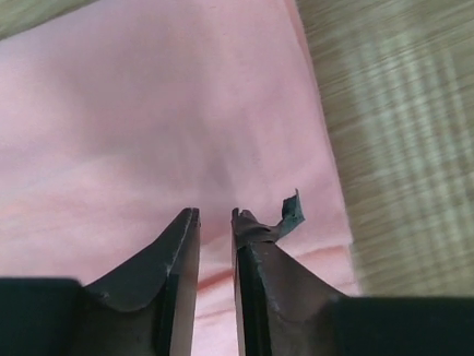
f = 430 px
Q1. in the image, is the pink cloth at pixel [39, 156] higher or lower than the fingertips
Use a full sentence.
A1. In the image, the pink cloth at pixel [39, 156] appears higher than the fingertips.

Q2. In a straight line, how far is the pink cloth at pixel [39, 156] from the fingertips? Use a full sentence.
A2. The pink cloth at pixel [39, 156] lies roughly 0.066 m from the fingertips.

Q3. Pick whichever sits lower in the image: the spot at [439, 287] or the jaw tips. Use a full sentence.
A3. In the image, the spot at [439, 287] appears lower than the jaw tips.

